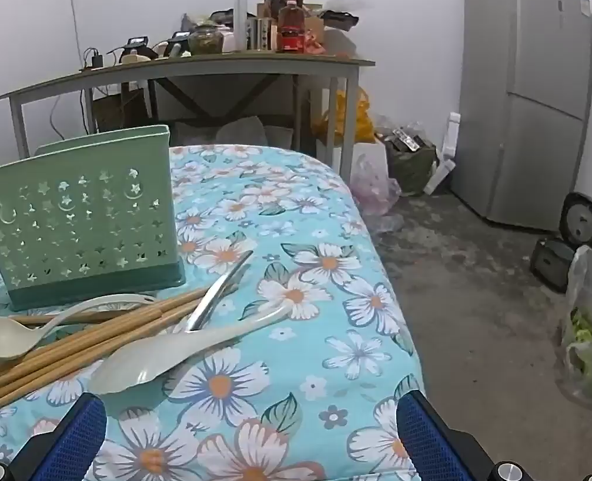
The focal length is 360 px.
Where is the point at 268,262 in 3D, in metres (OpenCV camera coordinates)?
(-0.027, 0.022, 0.361)

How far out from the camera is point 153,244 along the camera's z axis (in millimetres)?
306

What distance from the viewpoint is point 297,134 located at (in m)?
1.649

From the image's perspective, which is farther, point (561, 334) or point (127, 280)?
point (561, 334)

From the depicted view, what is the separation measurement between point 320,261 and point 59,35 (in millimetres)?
2496

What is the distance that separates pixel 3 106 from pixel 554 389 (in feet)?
8.779

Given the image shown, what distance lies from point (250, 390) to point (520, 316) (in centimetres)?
131.6

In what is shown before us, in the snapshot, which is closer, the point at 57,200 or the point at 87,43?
the point at 57,200

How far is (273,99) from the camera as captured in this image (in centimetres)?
191.6

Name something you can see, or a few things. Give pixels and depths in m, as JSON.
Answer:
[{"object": "floral-covered table", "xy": [303, 335], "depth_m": 0.269}, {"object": "fridge", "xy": [526, 82], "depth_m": 1.488}, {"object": "cluttered grey side table", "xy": [185, 70], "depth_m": 0.921}, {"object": "green perforated utensil holder", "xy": [82, 223], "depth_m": 0.273}, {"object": "cream flat spoon", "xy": [156, 361], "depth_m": 0.214}, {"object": "metal utensil", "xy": [214, 294], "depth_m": 0.298}]

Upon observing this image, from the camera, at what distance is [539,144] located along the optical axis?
1.638 metres

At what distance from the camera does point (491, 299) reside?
1.257 meters

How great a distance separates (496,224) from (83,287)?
215.0 cm

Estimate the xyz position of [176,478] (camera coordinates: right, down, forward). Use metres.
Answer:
(-0.069, 0.139, 0.170)

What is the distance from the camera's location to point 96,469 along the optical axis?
161mm

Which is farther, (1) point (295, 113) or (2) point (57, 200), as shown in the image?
(1) point (295, 113)

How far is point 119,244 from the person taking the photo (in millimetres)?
295

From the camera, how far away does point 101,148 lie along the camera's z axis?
253 mm
